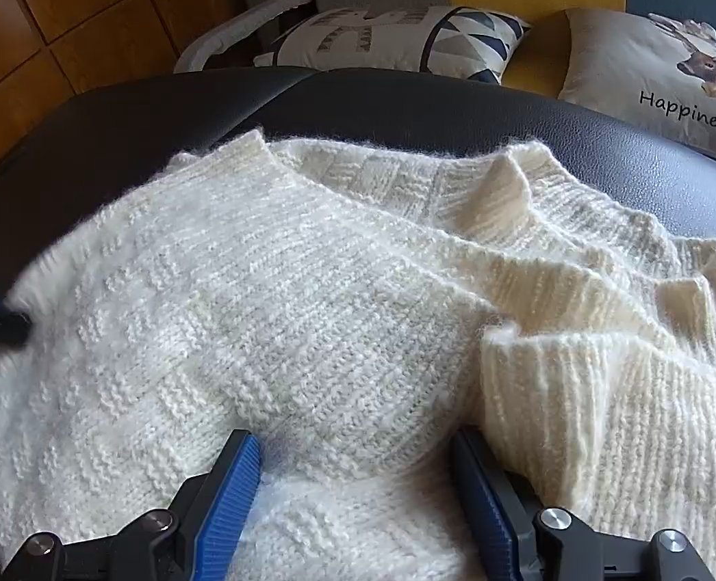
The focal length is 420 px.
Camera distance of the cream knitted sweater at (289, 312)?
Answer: The camera is 14.4 cm from the cream knitted sweater at (289, 312).
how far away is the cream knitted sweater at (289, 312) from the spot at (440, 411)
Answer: The distance is about 6.1 cm.
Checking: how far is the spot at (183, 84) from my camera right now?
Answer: The depth is 49.4 cm.
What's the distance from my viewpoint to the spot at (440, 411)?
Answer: That's 11.7 cm.
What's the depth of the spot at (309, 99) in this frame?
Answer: Approximately 34.0 cm.
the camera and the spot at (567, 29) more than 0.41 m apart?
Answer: yes
